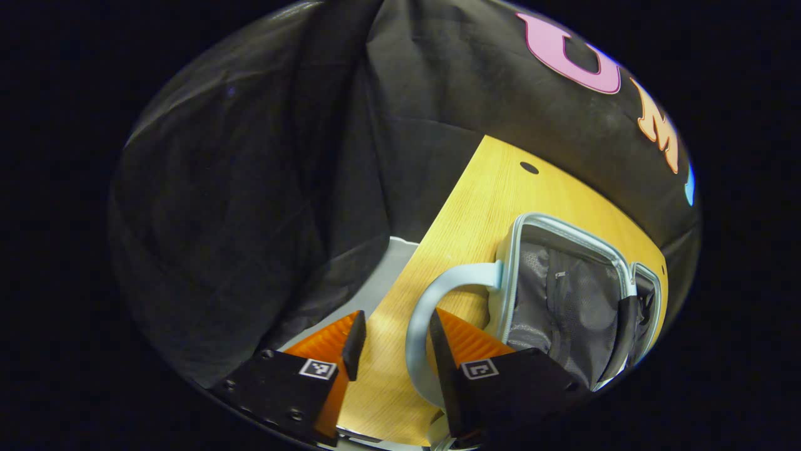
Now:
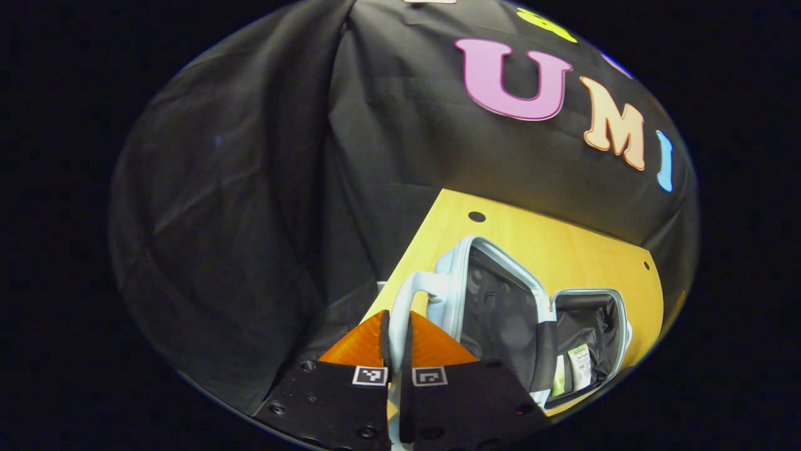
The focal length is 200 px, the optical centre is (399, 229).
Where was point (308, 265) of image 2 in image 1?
[314, 205]
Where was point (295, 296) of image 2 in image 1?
[291, 243]
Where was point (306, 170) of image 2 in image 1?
[335, 85]
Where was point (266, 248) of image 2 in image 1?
[263, 170]
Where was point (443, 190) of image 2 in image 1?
[486, 137]
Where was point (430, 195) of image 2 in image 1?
[471, 139]
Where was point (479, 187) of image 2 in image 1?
[527, 141]
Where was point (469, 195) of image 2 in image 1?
[515, 147]
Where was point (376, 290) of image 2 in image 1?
[386, 248]
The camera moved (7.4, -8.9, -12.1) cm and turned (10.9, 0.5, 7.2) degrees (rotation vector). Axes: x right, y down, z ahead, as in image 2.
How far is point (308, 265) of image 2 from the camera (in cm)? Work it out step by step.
Same point in image 1: (314, 205)
Lens distortion: too large to triangulate
Depth ≈ 62.2 cm
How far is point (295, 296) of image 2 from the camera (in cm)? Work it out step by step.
Same point in image 1: (291, 243)
Lens distortion: too large to triangulate
Depth ≈ 56.0 cm
